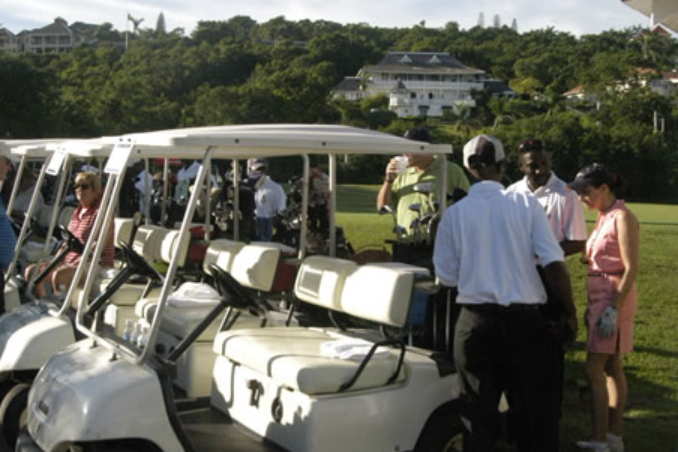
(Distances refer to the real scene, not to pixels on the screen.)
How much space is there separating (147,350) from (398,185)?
3541 mm

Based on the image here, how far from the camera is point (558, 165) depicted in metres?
57.1

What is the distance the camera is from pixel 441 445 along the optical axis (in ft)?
14.2

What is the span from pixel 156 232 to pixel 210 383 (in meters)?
2.51

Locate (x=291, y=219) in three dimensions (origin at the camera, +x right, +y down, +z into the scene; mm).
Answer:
(-694, -88, 12269)

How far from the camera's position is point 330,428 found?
13.0 ft

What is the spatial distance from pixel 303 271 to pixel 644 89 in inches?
3090

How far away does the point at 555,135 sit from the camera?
2320 inches

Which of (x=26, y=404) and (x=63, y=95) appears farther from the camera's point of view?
(x=63, y=95)

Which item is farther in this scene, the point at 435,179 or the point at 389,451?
the point at 435,179

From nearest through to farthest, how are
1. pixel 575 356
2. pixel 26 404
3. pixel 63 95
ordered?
pixel 26 404, pixel 575 356, pixel 63 95

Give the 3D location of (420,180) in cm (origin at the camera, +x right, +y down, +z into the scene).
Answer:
(63, -35, 652)

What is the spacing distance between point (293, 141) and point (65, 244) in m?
2.29

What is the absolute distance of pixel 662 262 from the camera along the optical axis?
1363cm

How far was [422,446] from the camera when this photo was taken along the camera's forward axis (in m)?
4.29

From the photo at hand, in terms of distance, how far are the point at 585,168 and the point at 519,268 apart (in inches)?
54.8

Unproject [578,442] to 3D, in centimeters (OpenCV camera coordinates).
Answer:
(142, 128, 507)

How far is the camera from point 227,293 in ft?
13.6

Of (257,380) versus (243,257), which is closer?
(257,380)

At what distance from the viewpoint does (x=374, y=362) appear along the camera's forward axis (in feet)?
13.7

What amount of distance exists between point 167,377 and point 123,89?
53.7 meters

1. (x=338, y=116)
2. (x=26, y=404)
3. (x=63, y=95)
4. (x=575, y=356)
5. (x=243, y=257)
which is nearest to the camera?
(x=26, y=404)

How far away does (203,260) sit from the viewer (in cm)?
697
